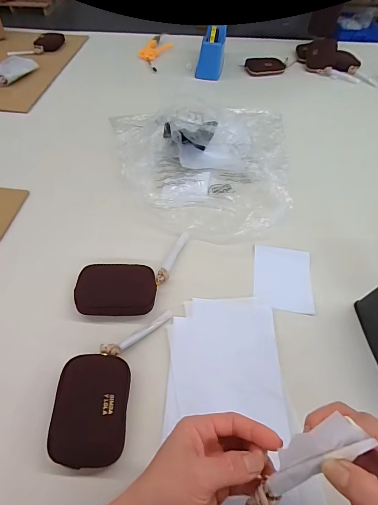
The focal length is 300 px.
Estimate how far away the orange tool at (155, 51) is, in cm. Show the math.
Edges: (172, 44), (152, 70)
Physical size parallel to the image plane ≈ 11.0 cm
Apparent size = √((172 - 152)² + (70 - 44)²) = 33 px
Distance = focal length · physical size / apparent size = 300 · 11.0 / 33 = 100.0 cm
